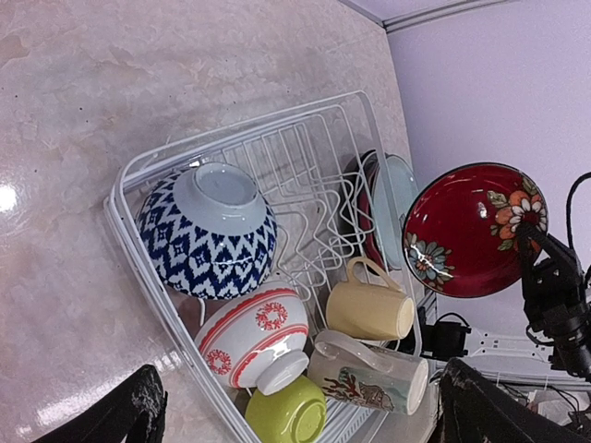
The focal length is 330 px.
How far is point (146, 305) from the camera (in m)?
0.27
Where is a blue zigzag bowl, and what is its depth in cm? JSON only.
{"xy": [206, 221], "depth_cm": 20.0}
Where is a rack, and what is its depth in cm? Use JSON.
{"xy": [296, 149], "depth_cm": 43.7}
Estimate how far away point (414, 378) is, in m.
0.33
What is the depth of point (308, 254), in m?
0.45
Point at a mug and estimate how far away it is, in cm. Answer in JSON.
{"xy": [366, 311], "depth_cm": 40.0}
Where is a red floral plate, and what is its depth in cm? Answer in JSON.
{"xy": [464, 219], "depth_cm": 29.1}
